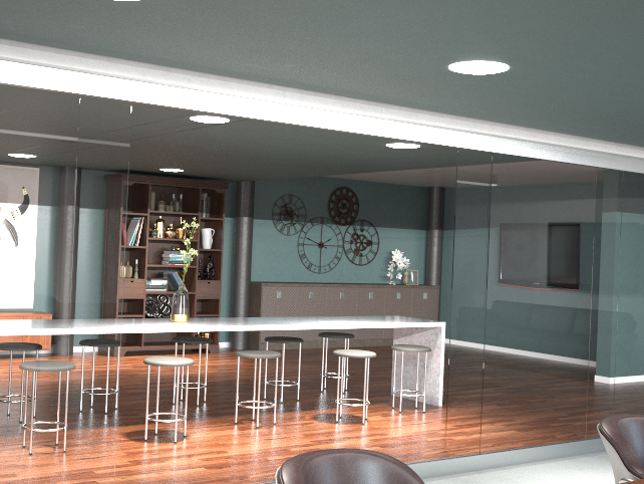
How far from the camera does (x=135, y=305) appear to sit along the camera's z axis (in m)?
9.93

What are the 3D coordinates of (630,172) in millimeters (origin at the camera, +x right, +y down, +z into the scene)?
(2099, -474, 6092)

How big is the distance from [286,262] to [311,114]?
7.06 meters

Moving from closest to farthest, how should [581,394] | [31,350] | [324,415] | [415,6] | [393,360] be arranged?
1. [415,6]
2. [31,350]
3. [581,394]
4. [324,415]
5. [393,360]

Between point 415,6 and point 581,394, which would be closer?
point 415,6

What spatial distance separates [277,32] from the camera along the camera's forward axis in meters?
3.21

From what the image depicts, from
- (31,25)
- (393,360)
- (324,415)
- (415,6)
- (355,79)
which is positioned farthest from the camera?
(393,360)

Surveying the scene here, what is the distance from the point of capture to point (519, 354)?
547cm

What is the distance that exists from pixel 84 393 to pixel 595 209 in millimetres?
3586

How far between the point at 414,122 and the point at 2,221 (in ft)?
7.37

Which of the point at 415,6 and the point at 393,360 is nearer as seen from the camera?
the point at 415,6

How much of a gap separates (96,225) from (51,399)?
2.51 ft

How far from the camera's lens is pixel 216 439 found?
576 cm

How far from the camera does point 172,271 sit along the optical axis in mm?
10147

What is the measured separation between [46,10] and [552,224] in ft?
11.8

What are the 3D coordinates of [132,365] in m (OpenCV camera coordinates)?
(-1.93, 1.25, 9.03)

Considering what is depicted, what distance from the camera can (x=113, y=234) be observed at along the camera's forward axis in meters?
3.91

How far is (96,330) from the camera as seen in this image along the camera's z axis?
3.87m

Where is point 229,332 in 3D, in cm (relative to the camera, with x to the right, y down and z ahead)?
(-115, 112, 1100)

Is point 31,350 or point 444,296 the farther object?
point 444,296

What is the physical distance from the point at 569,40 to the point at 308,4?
0.98 m

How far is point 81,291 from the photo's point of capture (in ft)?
12.6

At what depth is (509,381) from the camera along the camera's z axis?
542 centimetres
